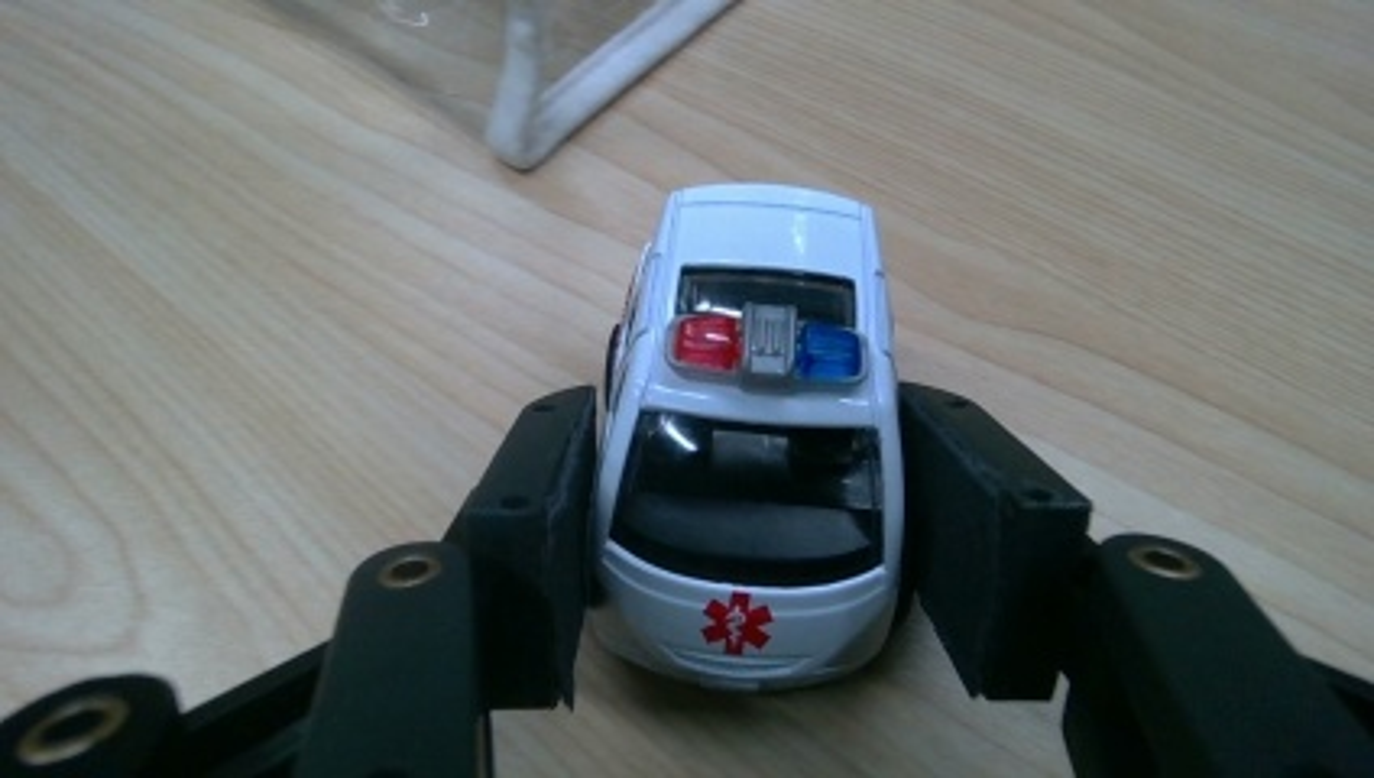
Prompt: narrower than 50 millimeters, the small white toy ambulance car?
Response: yes

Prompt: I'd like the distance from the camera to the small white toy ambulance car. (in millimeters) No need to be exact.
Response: approx. 76 millimeters

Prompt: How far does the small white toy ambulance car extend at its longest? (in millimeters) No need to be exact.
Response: approx. 60 millimeters

